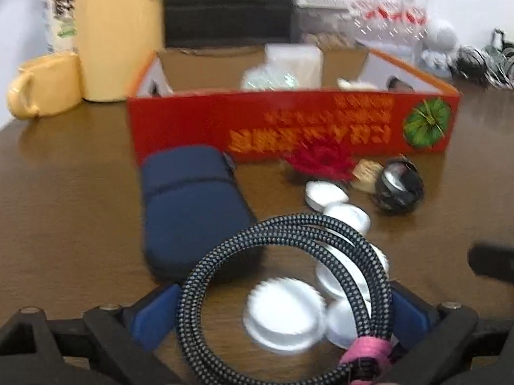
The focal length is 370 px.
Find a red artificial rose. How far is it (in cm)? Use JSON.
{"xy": [326, 158], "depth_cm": 29.0}
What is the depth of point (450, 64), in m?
0.768
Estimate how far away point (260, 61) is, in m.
0.496
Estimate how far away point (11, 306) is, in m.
0.173
